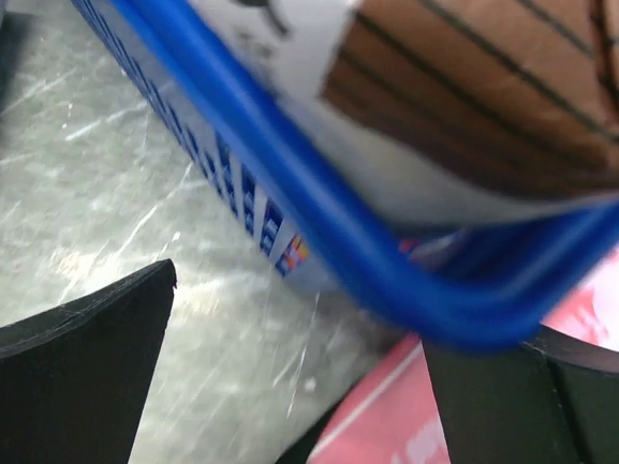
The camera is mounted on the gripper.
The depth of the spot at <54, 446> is 8 cm.
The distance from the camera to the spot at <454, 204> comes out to 6 cm.
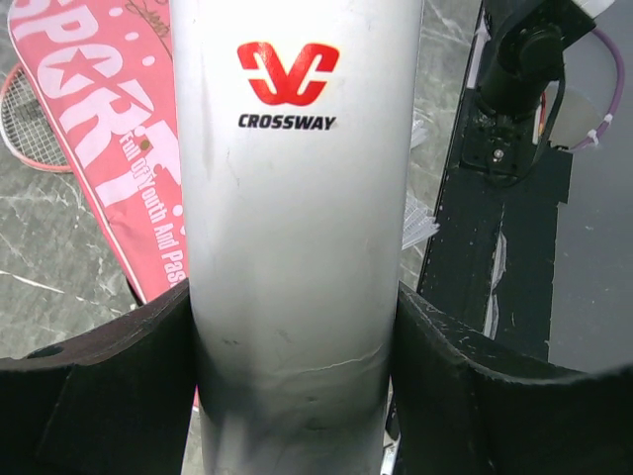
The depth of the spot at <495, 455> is 6 cm.
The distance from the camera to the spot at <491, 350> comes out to 8 cm.
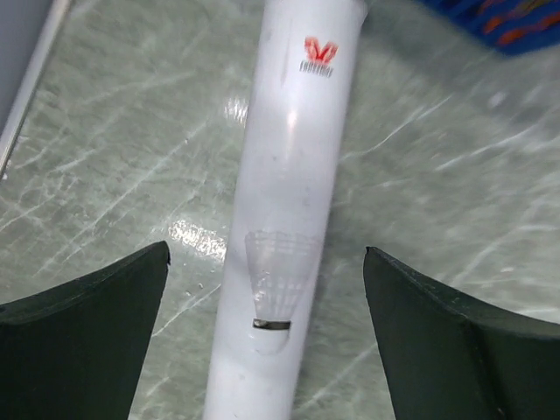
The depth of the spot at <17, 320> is 7 cm.
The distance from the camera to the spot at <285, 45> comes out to 20 cm.
